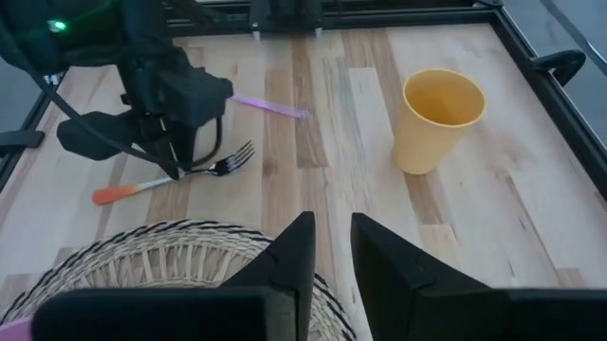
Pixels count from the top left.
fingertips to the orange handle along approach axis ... 23.2 centimeters
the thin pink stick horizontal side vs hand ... Left
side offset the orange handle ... Left 23.7 centimeters
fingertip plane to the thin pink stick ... 34.1 centimeters
